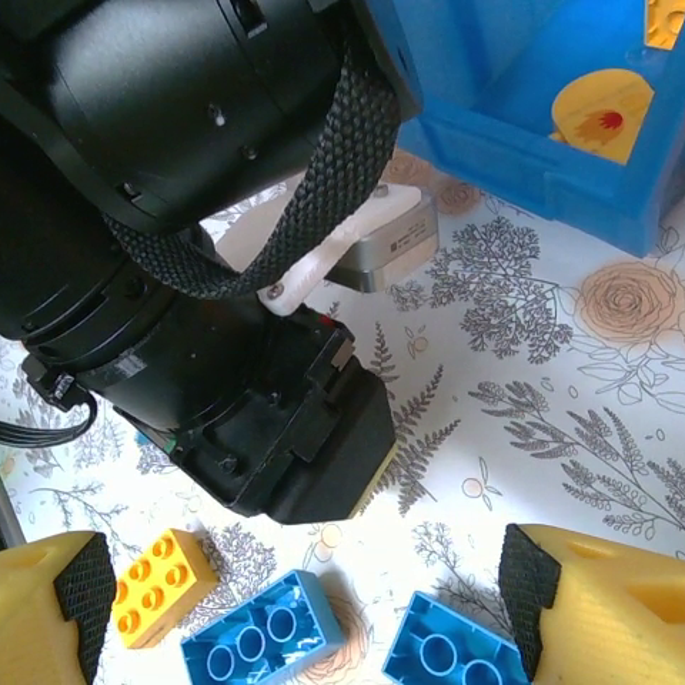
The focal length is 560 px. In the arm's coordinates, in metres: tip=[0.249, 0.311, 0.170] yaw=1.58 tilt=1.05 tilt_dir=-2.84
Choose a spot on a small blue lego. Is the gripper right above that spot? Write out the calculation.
Small blue lego: at (440, 648)
Where the gripper would land: (474, 613)
Gap right in the picture ~ -0.014 m
Gap up in the picture ~ -0.011 m
Picture right, in the arm's axes = (cos(yaw), sin(yaw)) = (cos(1.58), sin(1.58)) = (-0.009, 1.000)
Picture up, in the arm's axes = (-sin(yaw), cos(yaw)) = (-1.000, -0.009)
Move = gap right * picture right + gap up * picture up = -0.014 * (-0.009, 1.000) + (-0.011) * (-1.000, -0.009) = (0.011, -0.014) m
Goal = tip + move = (0.249, 0.311) + (0.011, -0.014) = (0.260, 0.297) m
Length of the move = sqrt(0.011**2 + (-0.014)**2) = 0.018 m
Lined up (within 0.02 m)? 0.018 < 0.02, so yes
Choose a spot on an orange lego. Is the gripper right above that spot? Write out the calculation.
Orange lego: at (170, 578)
Where the gripper would land: (474, 613)
Gap right in the picture ~ -0.137 m
Gap up in the picture ~ 0.022 m
Picture right, in the arm's axes = (cos(yaw), sin(yaw)) = (cos(1.58), sin(1.58)) = (-0.009, 1.000)
Picture up, in the arm's axes = (-sin(yaw), cos(yaw)) = (-1.000, -0.009)
Move = gap right * picture right + gap up * picture up = -0.137 * (-0.009, 1.000) + 0.022 * (-1.000, -0.009) = (-0.021, -0.137) m
Goal = tip + move = (0.249, 0.311) + (-0.021, -0.137) = (0.228, 0.174) m
Length of the move = sqrt((-0.021)**2 + (-0.137)**2) = 0.139 m
Lined up (within 0.02 m)? 0.139 >= 0.02, so no
